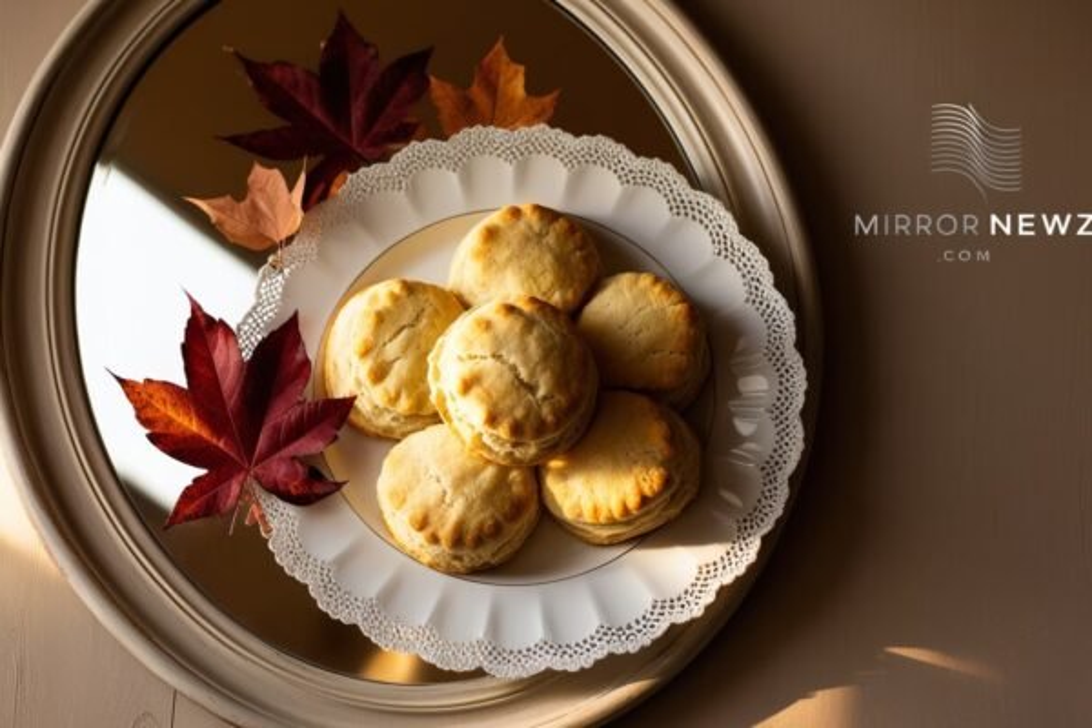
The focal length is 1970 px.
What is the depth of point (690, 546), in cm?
87.5
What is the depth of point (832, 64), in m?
0.98
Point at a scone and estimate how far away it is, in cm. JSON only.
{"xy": [514, 381], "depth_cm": 83.5}
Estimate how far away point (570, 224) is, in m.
0.89
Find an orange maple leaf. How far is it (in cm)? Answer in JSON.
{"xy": [490, 97], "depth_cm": 94.6}
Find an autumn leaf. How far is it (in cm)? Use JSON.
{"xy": [239, 419], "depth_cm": 88.0}
